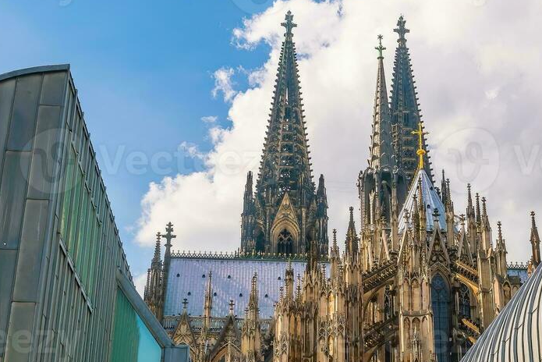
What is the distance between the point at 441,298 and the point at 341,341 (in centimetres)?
608

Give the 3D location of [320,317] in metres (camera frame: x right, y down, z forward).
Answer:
(2.90, 8.03, 55.76)

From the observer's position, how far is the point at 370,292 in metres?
56.2

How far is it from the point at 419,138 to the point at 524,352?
5259 cm

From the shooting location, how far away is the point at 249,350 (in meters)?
60.9

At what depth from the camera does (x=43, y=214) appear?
18238 millimetres

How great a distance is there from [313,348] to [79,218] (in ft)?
123

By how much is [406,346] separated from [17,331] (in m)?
32.9

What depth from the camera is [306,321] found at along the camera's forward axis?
58.2 metres

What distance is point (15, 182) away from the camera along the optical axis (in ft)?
60.8

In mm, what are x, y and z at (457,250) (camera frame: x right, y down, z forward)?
(10741, 4021, 54432)

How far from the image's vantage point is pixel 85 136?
2178cm

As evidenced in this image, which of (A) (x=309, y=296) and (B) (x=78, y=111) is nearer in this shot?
(B) (x=78, y=111)

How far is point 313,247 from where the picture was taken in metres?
64.7

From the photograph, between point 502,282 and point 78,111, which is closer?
point 78,111

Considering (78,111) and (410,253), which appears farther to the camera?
(410,253)

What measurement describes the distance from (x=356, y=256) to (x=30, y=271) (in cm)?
3907

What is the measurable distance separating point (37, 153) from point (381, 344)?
37.1m

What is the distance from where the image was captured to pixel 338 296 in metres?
52.8

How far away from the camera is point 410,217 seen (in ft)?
194

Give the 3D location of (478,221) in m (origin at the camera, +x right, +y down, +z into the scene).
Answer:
(12.44, 2.46, 56.62)
